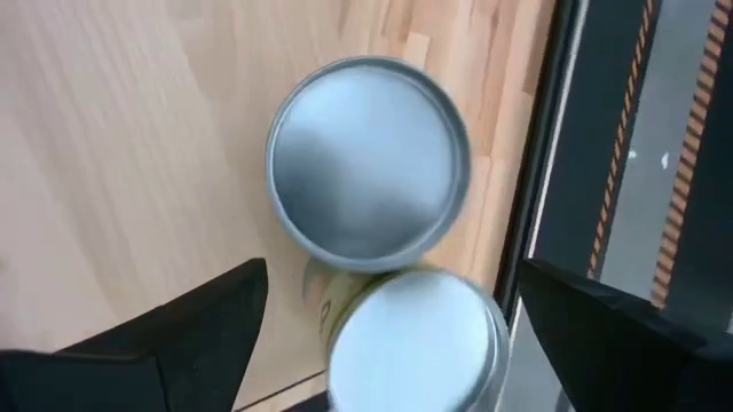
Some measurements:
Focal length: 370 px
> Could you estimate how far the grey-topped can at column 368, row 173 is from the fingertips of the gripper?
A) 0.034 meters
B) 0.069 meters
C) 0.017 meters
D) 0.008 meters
A
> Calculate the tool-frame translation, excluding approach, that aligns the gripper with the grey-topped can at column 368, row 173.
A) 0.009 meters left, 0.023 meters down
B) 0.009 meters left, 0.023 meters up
B
